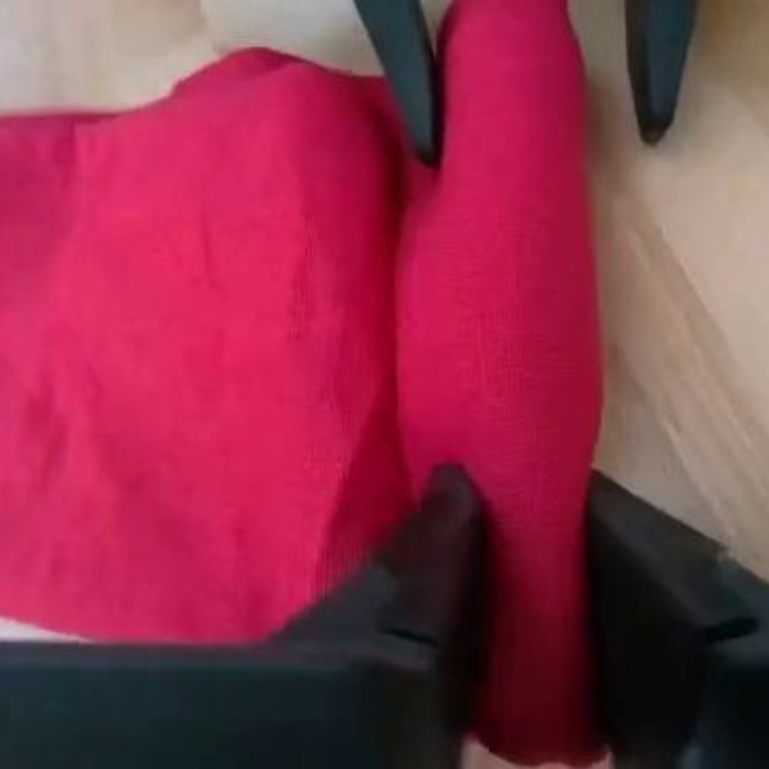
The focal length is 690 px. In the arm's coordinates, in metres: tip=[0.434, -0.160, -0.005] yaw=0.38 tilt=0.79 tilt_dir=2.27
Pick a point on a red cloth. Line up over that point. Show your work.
Red cloth: at (159, 321)
Going straight down, the gripper lands at: (525, 513)
Gap right in the picture ≈ -0.078 m
Gap up in the picture ≈ 0.046 m
Picture right, in the arm's axes = (cos(yaw), sin(yaw)) = (cos(0.38), sin(0.38)) = (0.929, 0.371)
Picture up, in the arm's axes = (-sin(yaw), cos(yaw)) = (-0.371, 0.929)
Move = gap right × picture right + gap up × picture up = -0.078 × (0.929, 0.371) + 0.046 × (-0.371, 0.929) = (-0.090, 0.014) m
New position = tip + move = (0.434, -0.160) + (-0.090, 0.014) = (0.344, -0.146) m
Length of the move = √((-0.090)² + 0.014²) = 0.091 m
Lined up before the move (within 0.02 m)? 0.091 ≥ 0.02, so no
